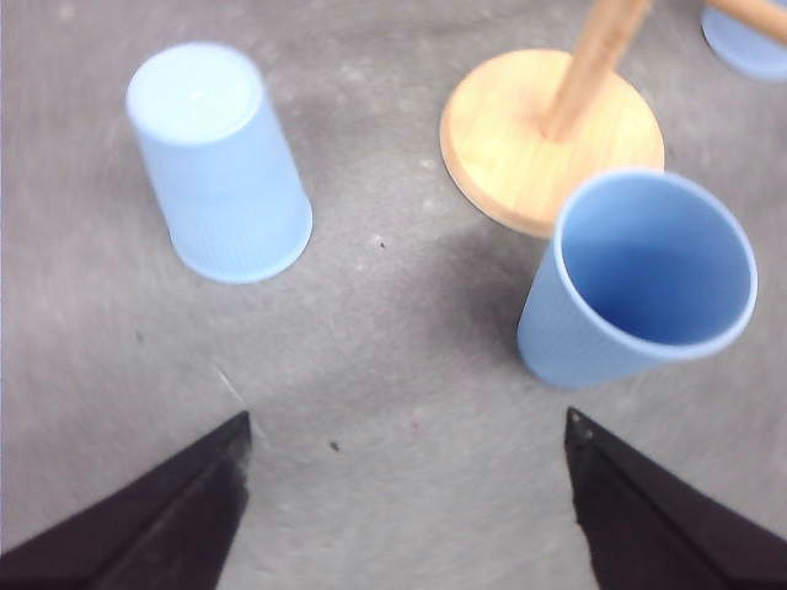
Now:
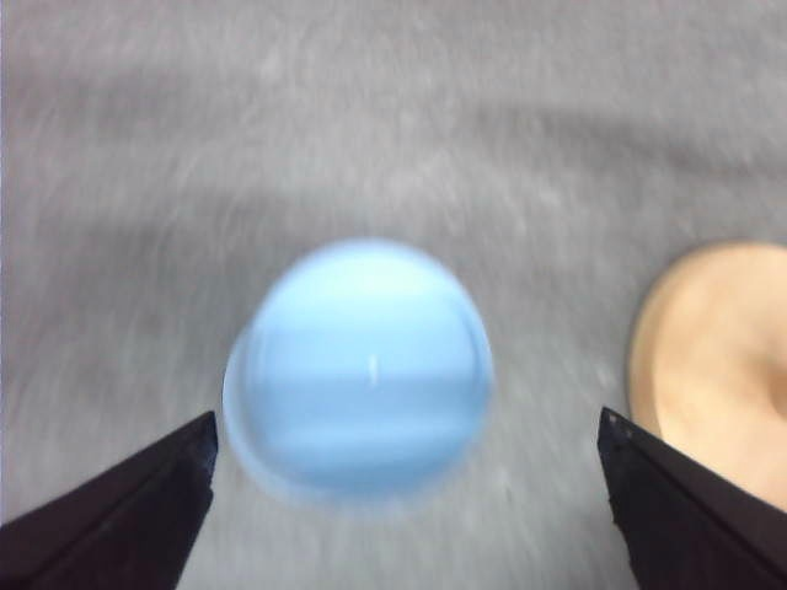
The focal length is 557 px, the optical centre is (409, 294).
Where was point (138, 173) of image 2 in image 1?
[83, 146]
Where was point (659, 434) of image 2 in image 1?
[469, 177]
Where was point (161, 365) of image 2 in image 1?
[129, 241]
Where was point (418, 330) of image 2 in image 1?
[213, 72]
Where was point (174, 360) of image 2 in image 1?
[136, 237]
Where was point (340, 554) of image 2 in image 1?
[279, 310]
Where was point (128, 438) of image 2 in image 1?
[121, 285]
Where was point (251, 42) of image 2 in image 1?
[131, 57]
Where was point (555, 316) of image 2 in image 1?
[382, 141]
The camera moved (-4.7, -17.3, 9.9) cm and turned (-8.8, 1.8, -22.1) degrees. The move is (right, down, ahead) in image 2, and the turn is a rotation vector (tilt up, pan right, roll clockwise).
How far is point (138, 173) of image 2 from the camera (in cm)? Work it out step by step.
Match in image 1: (83, 146)
Lens distortion: small
Corrected for the turn = (83, 146) rotated by (8.8, -1.8, 22.1) degrees = (139, -81)
Parallax in y = -81 - 173 = -254 px
Pixels from centre = -81 - 294 = -375 px
Depth = (focal length × move down - pixels from centre × move ahead) / parallax = (557 × (-17.3) - (-375) × 9.9) / (-254) = (-9636.1 - (-3712.5)) / (-254) = -5923.6 / (-254) = 23.3 cm
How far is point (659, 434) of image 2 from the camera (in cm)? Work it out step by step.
Match in image 1: (469, 177)
Lens distortion: small
Corrected for the turn = (469, 177) rotated by (8.8, -1.8, 22.1) degrees = (512, 117)
Parallax in y = 117 - 434 = -317 px
Pixels from centre = 117 - 294 = -177 px
Depth = (focal length × move down - pixels from centre × move ahead) / parallax = (557 × (-17.3) - (-177) × 9.9) / (-317) = (-9636.1 - (-1752.3)) / (-317) = -7883.8 / (-317) = 24.9 cm
